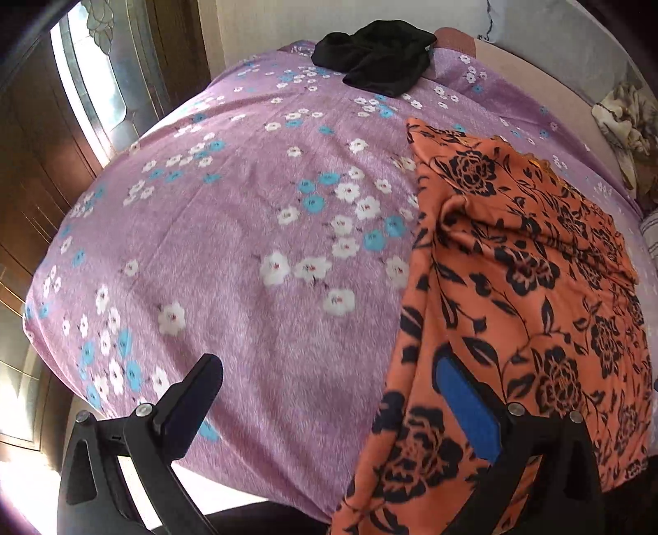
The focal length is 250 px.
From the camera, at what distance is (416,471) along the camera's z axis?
0.360 feet

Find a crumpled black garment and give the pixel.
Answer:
(374, 58)

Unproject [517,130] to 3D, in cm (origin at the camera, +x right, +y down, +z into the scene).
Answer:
(41.8, -33.7, 36.0)

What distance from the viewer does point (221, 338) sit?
0.147m

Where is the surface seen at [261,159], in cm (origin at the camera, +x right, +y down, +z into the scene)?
(-7.3, -13.5, 24.7)

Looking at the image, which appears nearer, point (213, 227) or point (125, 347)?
point (125, 347)

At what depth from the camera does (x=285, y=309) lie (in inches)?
6.22

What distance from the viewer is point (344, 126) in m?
0.291

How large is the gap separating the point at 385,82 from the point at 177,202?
1.459ft

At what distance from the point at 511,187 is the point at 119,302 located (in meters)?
0.413

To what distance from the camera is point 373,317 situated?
15.7 centimetres

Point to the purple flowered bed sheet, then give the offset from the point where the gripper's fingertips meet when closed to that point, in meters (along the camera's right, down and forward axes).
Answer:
[247,247], offset (-0.060, -0.061, 0.051)

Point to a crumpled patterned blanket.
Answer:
(629, 124)

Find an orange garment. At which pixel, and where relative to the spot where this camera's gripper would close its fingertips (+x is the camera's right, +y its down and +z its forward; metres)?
(514, 288), offset (0.156, -0.030, 0.039)

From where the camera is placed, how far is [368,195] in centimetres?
21.7

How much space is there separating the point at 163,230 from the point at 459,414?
253 millimetres

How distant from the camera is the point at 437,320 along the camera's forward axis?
14.5 cm

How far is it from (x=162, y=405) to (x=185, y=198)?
21.3 cm

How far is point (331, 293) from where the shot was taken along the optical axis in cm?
16.4

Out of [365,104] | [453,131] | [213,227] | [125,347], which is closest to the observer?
[125,347]

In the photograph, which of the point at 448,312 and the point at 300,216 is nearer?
the point at 448,312
